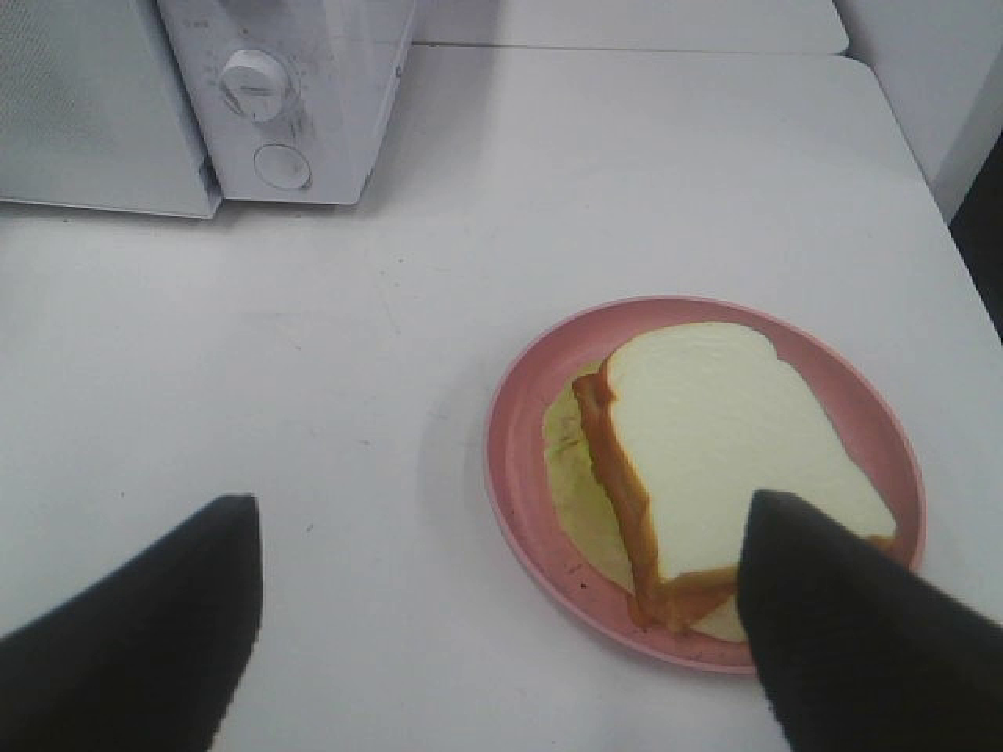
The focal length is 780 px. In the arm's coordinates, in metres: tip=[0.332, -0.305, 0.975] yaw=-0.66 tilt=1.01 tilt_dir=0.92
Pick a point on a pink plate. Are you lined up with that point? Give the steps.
Pink plate: at (525, 472)
Spot straight below the gripper: below the image
Gap right in the image ≈ 0.017 m
Gap up in the image ≈ 0.140 m
Image right, in the arm's axes = (cos(yaw), sin(yaw)) = (cos(-0.66), sin(-0.66)) = (0.790, -0.613)
Image up, in the arm's axes = (-sin(yaw), cos(yaw)) = (0.613, 0.790)
Move = gap right × image right + gap up × image up = 0.017 × (0.790, -0.613) + 0.140 × (0.613, 0.790) = (0.099, 0.100) m
New position = tip + move = (0.332, -0.305) + (0.099, 0.100) = (0.431, -0.205) m
Distance to move = √(0.099² + 0.100²) = 0.141 m
Lined up (within 0.02 m)? 0.141 ≥ 0.02, so no
